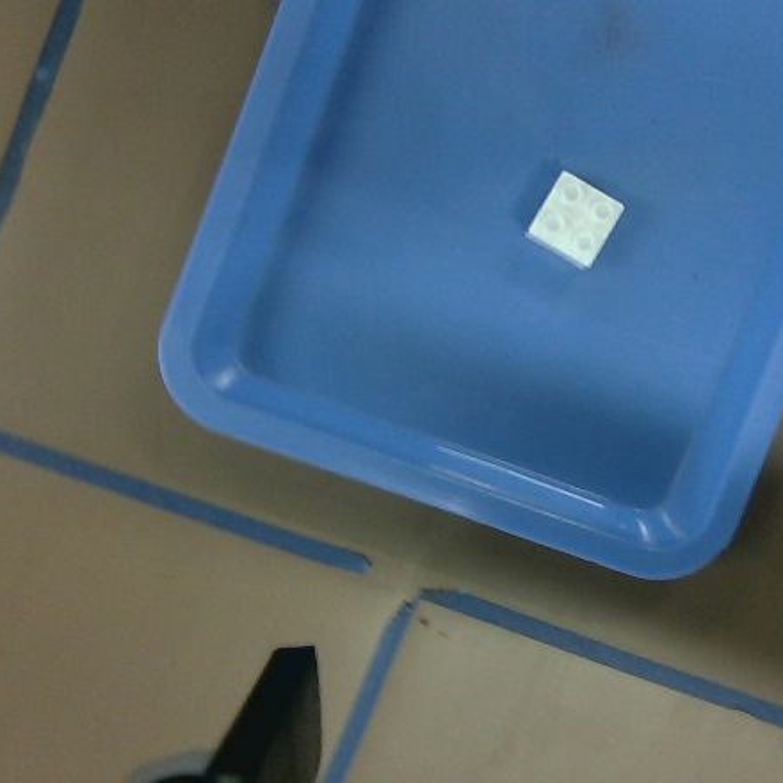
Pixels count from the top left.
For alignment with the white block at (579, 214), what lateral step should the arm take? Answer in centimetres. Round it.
It comes to 2 centimetres to the right.

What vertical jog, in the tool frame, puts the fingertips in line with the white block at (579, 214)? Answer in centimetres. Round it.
Move 10 centimetres up.

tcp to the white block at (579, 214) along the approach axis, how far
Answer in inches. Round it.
Something like 9 inches.

